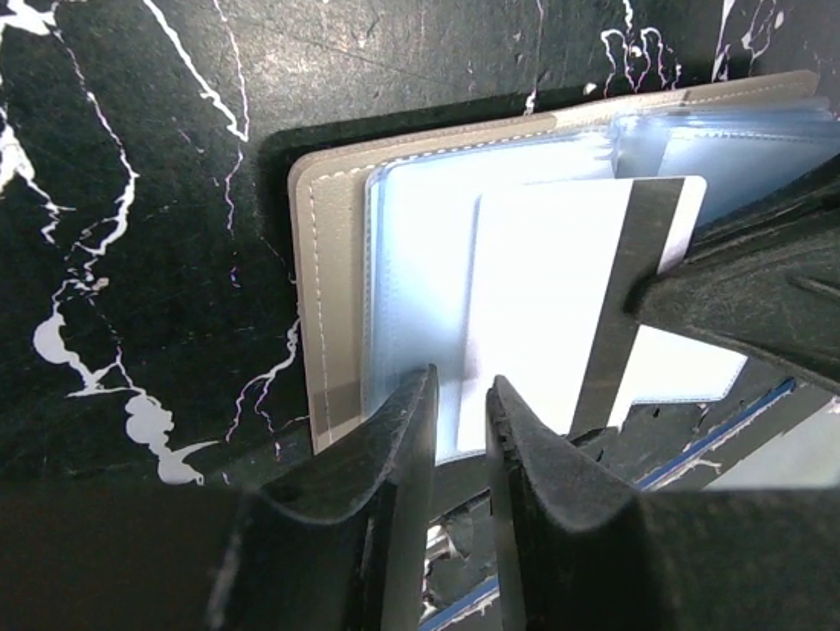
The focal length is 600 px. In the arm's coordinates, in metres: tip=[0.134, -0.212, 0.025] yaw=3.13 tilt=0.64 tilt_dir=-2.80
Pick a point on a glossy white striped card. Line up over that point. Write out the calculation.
Glossy white striped card: at (544, 303)
Spot straight below the gripper: (453, 377)
Gap right in the picture ≈ 0.024 m
Gap up in the picture ≈ 0.017 m
Picture right, in the arm's axes = (cos(yaw), sin(yaw)) = (cos(3.13), sin(3.13)) = (-1.000, 0.012)
Picture up, in the arm's axes = (-sin(yaw), cos(yaw)) = (-0.012, -1.000)
Move = gap right * picture right + gap up * picture up = 0.024 * (-1.000, 0.012) + 0.017 * (-0.012, -1.000) = (-0.024, -0.017) m
Goal = tip + move = (0.134, -0.212) + (-0.024, -0.017) = (0.110, -0.229) m
Distance to move = sqrt((-0.024)^2 + (-0.017)^2) = 0.029 m
Lined up before moving (within 0.02 m)? 0.029 >= 0.02, so no
